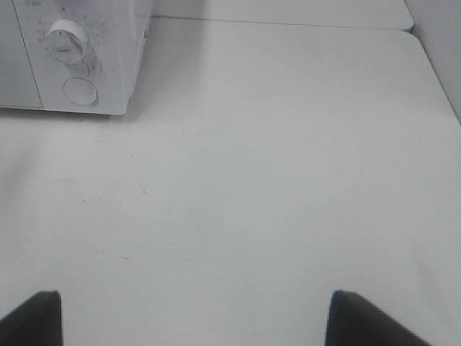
Determine whether the microwave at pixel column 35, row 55 is within 180 millimeters of the end-effector fingertips. Return a boolean.
False
